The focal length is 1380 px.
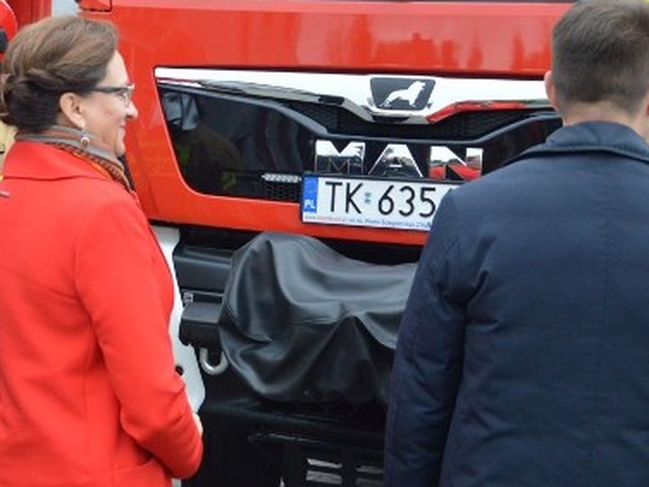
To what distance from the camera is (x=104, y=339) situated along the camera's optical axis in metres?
2.37

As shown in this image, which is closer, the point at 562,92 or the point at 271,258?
the point at 562,92

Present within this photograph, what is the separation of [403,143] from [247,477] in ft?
6.28

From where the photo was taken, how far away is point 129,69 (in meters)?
4.03

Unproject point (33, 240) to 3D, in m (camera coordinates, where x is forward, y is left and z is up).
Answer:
(2.42, 0.51, 0.01)

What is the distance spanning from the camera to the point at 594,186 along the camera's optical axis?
2.14 m

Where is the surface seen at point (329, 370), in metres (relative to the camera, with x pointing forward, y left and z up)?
(3.40, -0.01, -0.31)

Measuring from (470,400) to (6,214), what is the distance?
2.99 feet

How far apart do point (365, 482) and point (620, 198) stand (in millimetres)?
1942

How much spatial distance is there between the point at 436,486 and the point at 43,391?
27.8 inches

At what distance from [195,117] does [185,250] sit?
0.39 meters

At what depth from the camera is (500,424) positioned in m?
2.15

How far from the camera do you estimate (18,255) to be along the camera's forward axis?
2.43m

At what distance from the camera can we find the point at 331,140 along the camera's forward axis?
3817mm

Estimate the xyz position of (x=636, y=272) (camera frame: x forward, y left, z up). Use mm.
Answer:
(2103, -464, -43)

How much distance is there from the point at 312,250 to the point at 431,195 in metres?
0.35

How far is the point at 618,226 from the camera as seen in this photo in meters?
2.11

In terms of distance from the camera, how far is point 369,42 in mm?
3777

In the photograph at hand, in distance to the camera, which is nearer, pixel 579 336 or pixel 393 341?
pixel 579 336

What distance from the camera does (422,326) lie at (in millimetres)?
2253

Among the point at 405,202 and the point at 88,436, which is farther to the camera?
the point at 405,202
